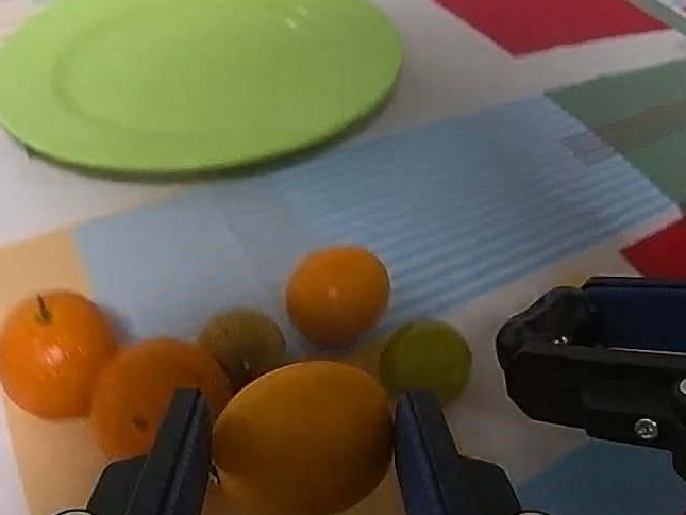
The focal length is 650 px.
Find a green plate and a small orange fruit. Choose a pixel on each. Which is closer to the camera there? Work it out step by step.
Green plate: at (182, 67), depth ≈ 34.1 cm
Small orange fruit: at (341, 288), depth ≈ 20.5 cm
Compare the depths: 20.5 < 34.1
Closer: small orange fruit
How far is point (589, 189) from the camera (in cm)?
28.1
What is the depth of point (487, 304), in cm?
23.1
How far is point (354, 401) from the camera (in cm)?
12.0
